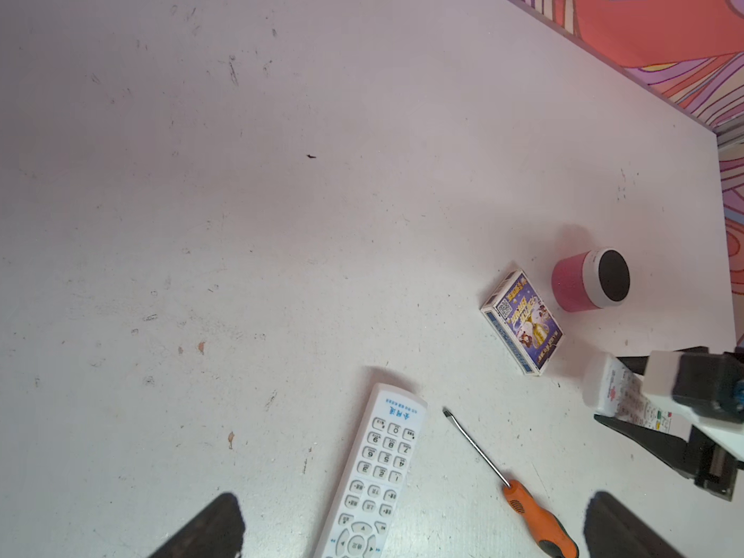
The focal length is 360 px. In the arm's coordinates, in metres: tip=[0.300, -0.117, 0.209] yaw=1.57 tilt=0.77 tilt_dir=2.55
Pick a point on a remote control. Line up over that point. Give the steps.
Remote control: pixel (351, 542)
Spot straight below the gripper: (280, 425)
Offset right in the image ≈ 0.050 m
Offset up in the image ≈ -0.079 m
Image right, in the arm's axes = (cos(yaw), sin(yaw)) = (cos(1.57), sin(1.57)) = (0.001, 1.000)
Image up, in the arm's axes = (-sin(yaw), cos(yaw)) = (-1.000, 0.001)
Move = offset right * image right + offset up * image up = 0.050 * (0.001, 1.000) + (-0.079) * (-1.000, 0.001) = (0.079, 0.050) m
New position = tip + move = (0.300, -0.117) + (0.079, 0.050) = (0.379, -0.067) m
Distance to move = sqrt(0.079^2 + 0.050^2) = 0.093 m
Lined up to begin with (within 0.02 m)? 0.093 >= 0.02, so no
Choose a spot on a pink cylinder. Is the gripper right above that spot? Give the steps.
Pink cylinder: pixel (591, 275)
Spot straight below the gripper: (280, 425)
Offset right in the image ≈ 0.293 m
Offset up in the image ≈ 0.128 m
Image right, in the arm's axes = (cos(yaw), sin(yaw)) = (cos(1.57), sin(1.57)) = (0.001, 1.000)
Image up, in the arm's axes = (-sin(yaw), cos(yaw)) = (-1.000, 0.001)
Move = offset right * image right + offset up * image up = 0.293 * (0.001, 1.000) + 0.128 * (-1.000, 0.001) = (-0.128, 0.293) m
New position = tip + move = (0.300, -0.117) + (-0.128, 0.293) = (0.172, 0.176) m
Distance to move = sqrt((-0.128)^2 + 0.293^2) = 0.320 m
Lined up (within 0.02 m)? 0.320 >= 0.02, so no
